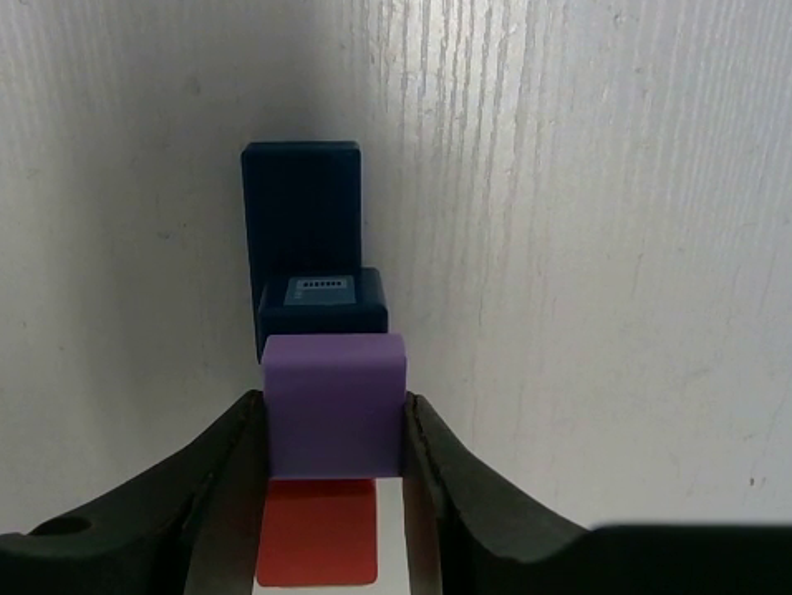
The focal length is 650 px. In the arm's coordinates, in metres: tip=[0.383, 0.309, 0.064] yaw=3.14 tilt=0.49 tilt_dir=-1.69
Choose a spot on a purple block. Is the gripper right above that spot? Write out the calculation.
Purple block: at (333, 383)
Going straight down, the gripper lands at: (337, 407)
Gap right in the image ≈ 0.000 m
Gap up in the image ≈ 0.011 m
Image right, in the arm's axes = (cos(yaw), sin(yaw)) = (cos(3.14), sin(3.14)) = (-1.000, 0.002)
Image up, in the arm's axes = (-sin(yaw), cos(yaw)) = (-0.002, -1.000)
Move = gap right × image right + gap up × image up = 0.000 × (-1.000, 0.002) + 0.011 × (-0.002, -1.000) = (0.000, -0.011) m
New position = tip + move = (0.383, 0.309) + (0.000, -0.011) = (0.383, 0.298) m
Distance to move = √(0.000² + (-0.011)²) = 0.011 m
Lined up (within 0.02 m)? 0.011 < 0.02, so yes
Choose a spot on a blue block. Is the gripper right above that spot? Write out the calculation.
Blue block: at (333, 300)
Going straight down, the gripper lands at: (337, 407)
Gap right in the image ≈ 0.000 m
Gap up in the image ≈ 0.022 m
Image right, in the arm's axes = (cos(yaw), sin(yaw)) = (cos(3.14), sin(3.14)) = (-1.000, 0.002)
Image up, in the arm's axes = (-sin(yaw), cos(yaw)) = (-0.002, -1.000)
Move = gap right × image right + gap up × image up = 0.000 × (-1.000, 0.002) + 0.022 × (-0.002, -1.000) = (0.000, -0.022) m
New position = tip + move = (0.383, 0.309) + (0.000, -0.022) = (0.383, 0.287) m
Distance to move = √(0.000² + (-0.022)²) = 0.022 m
Lined up (within 0.02 m)? 0.022 ≥ 0.02, so no
